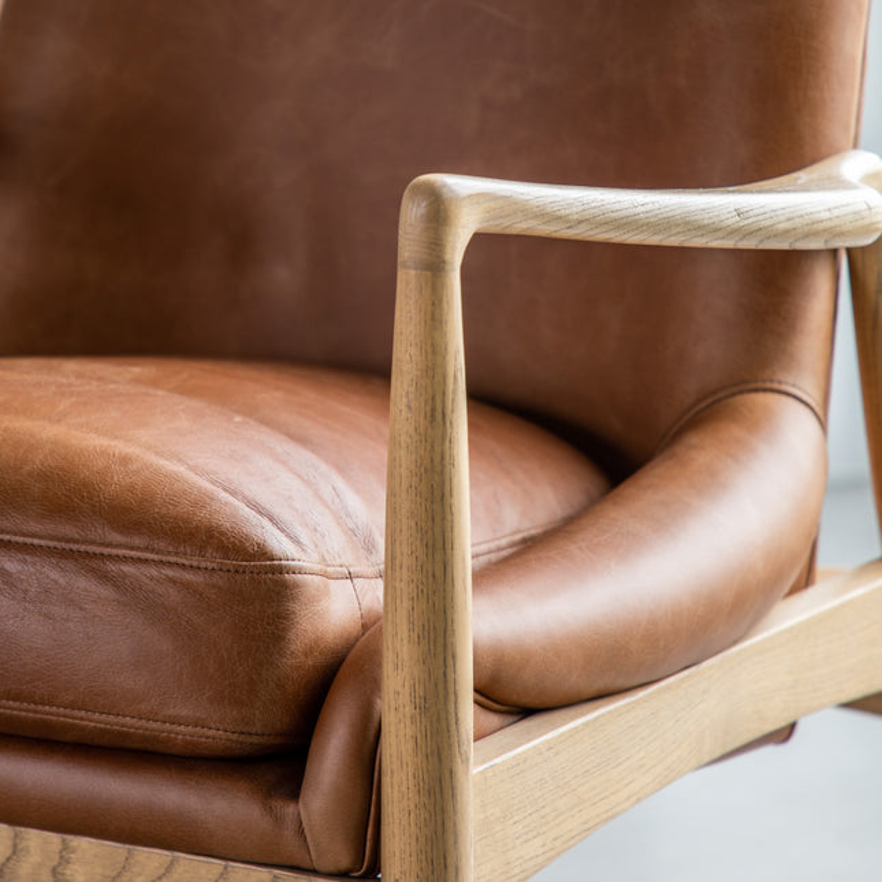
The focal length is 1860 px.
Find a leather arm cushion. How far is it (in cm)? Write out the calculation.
Position in the image: (600, 596)
Opposite edges: (301, 810), (822, 441)
Apparent size = √((822 − 301)² + (810 − 441)²) = 638 px
True size ≈ 40.0 cm
Depth = focal length × true size ÷ apparent size = 1860 × 40.0 ÷ 638 = 116.6 cm
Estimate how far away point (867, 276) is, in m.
1.44
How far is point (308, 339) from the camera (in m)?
1.61
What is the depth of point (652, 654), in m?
1.16
